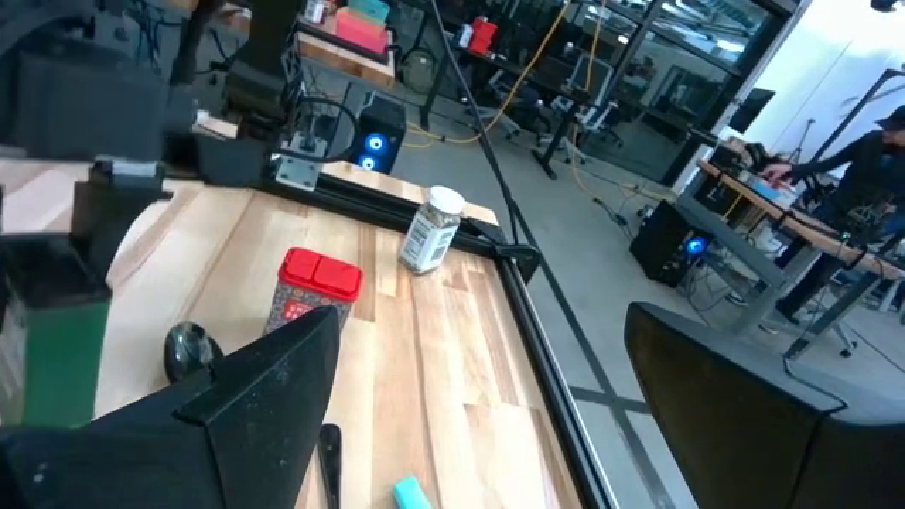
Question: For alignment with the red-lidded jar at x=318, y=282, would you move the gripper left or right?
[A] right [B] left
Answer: [B] left

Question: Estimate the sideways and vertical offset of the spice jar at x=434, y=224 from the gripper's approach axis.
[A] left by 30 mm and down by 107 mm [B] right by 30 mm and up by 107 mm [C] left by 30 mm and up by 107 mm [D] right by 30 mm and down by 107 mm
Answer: [A] left by 30 mm and down by 107 mm

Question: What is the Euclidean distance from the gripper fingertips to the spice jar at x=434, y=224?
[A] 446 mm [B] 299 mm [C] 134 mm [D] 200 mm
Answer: [A] 446 mm

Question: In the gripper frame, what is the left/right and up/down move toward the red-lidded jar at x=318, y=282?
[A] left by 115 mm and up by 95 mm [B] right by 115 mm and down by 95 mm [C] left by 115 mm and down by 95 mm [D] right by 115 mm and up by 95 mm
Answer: [C] left by 115 mm and down by 95 mm

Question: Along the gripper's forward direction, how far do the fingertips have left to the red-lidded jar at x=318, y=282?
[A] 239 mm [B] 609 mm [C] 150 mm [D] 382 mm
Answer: [A] 239 mm

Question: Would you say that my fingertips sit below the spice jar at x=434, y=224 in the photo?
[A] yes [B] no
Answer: [A] yes

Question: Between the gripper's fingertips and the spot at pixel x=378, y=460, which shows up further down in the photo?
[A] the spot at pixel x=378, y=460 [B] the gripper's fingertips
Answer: [A] the spot at pixel x=378, y=460

